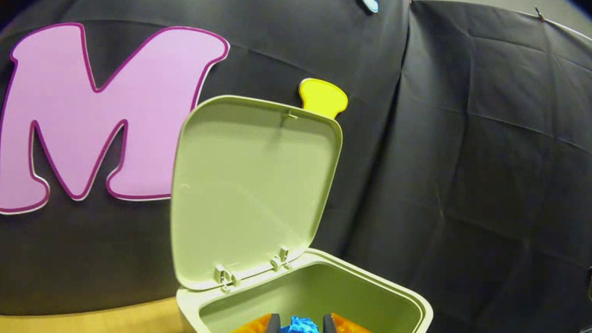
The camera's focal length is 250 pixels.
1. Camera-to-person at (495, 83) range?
No person in view, so I can't say.
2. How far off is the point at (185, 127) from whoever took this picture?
~167 millimeters
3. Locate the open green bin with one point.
(344, 301)
